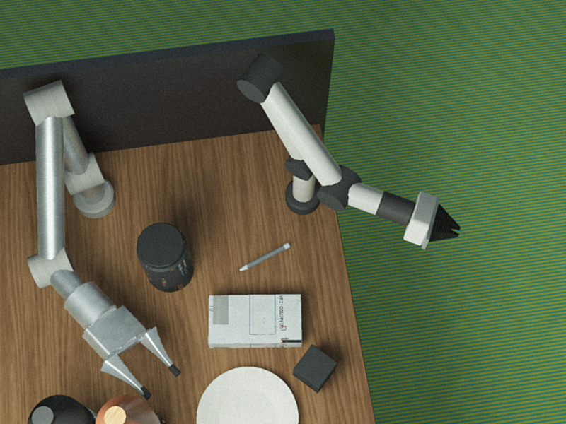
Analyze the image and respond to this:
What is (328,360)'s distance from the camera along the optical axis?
145.2cm

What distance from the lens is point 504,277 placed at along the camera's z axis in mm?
2217

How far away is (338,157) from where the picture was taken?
7.694 feet

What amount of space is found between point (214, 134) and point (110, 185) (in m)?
0.232

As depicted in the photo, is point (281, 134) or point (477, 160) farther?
point (477, 160)

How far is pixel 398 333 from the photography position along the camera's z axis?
215.9 centimetres

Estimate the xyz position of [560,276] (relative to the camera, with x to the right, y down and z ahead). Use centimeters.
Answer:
(74.8, 17.4, 221.8)

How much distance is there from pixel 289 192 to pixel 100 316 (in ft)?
1.434

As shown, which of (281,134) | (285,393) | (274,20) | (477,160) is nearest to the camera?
(281,134)

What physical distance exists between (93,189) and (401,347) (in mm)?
988

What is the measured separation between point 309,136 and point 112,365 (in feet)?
1.625

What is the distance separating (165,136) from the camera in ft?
5.380

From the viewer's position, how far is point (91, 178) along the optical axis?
1.481 m

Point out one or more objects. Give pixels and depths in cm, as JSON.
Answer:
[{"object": "pen", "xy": [265, 256], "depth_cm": 157.1}, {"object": "jar", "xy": [165, 257], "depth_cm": 141.8}]

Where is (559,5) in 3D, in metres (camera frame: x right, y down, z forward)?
(0.852, -0.638, 2.540)

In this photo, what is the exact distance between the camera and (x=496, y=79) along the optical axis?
96.14 inches

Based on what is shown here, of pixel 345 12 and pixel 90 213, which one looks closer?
pixel 90 213

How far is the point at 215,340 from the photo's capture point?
4.861ft
